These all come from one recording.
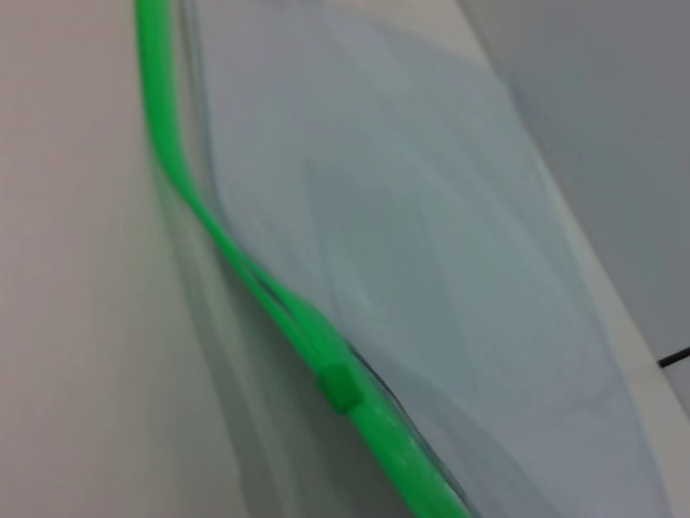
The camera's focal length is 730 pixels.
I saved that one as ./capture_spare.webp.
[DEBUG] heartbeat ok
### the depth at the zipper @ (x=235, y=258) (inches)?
9.3 inches

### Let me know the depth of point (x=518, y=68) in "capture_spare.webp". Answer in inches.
16.7 inches

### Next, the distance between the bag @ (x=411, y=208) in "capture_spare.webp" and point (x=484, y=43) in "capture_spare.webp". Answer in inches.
7.0 inches

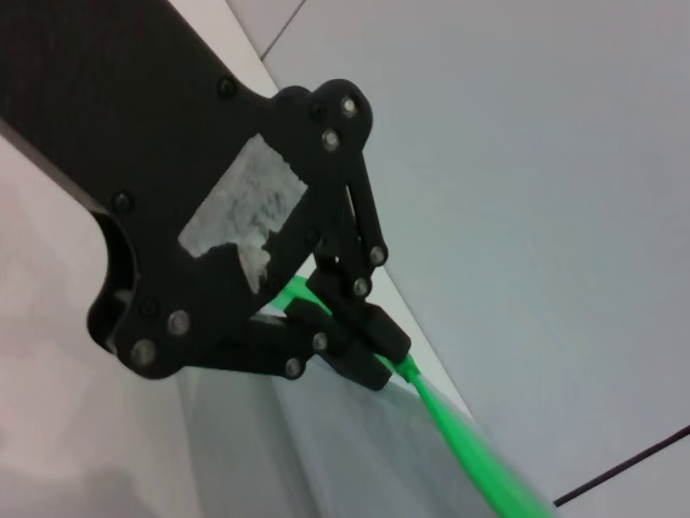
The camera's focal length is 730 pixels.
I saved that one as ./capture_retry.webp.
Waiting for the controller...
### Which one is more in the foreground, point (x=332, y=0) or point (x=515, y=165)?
Point (x=515, y=165)

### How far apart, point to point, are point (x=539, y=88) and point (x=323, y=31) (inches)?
7.5 inches

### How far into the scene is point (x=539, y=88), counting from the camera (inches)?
17.3 inches

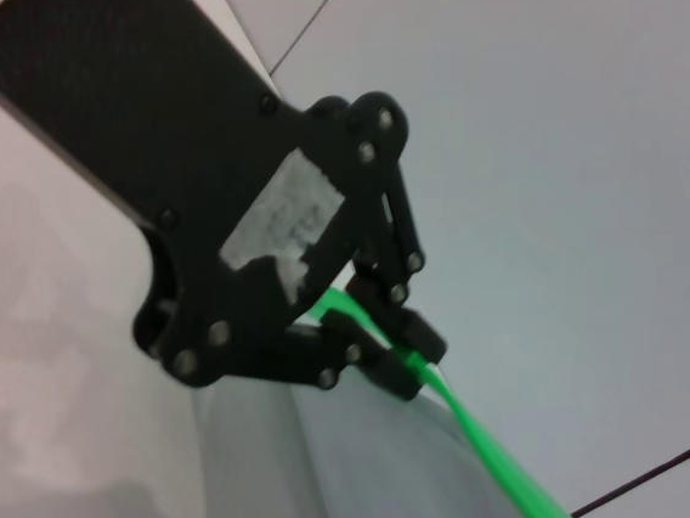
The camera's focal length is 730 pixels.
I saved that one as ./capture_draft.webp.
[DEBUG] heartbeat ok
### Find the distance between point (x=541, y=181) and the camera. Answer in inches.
17.5 inches

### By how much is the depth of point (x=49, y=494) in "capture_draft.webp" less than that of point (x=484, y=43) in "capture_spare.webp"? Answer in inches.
6.3 inches

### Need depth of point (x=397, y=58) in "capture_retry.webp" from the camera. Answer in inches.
20.1 inches

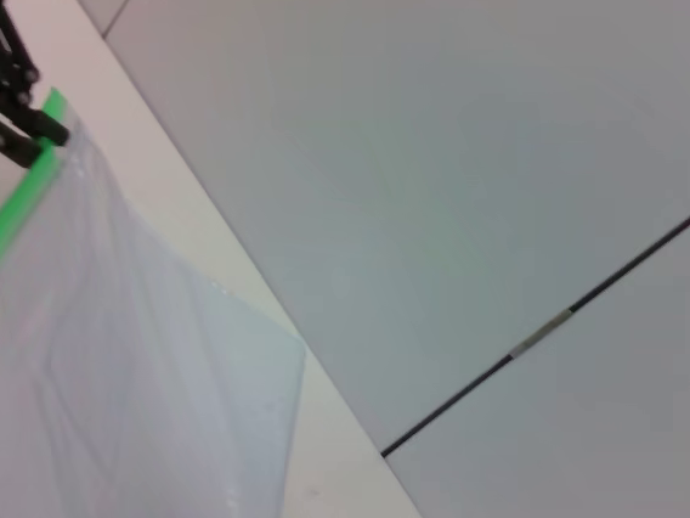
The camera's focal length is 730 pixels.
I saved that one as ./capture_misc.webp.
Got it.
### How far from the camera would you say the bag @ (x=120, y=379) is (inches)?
14.9 inches

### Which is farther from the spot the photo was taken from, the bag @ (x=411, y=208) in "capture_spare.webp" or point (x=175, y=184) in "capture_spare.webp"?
The bag @ (x=411, y=208) in "capture_spare.webp"

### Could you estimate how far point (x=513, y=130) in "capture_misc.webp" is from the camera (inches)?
16.3 inches

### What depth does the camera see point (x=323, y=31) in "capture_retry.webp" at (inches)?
21.9 inches

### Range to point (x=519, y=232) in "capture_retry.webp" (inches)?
17.7 inches

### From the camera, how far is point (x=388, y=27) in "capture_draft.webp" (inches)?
20.7 inches

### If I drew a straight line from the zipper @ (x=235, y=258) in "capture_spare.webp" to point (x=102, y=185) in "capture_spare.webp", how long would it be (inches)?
1.8 inches

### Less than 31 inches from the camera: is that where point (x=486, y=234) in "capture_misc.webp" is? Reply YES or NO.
YES

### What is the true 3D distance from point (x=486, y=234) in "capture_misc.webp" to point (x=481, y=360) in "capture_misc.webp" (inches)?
3.0 inches

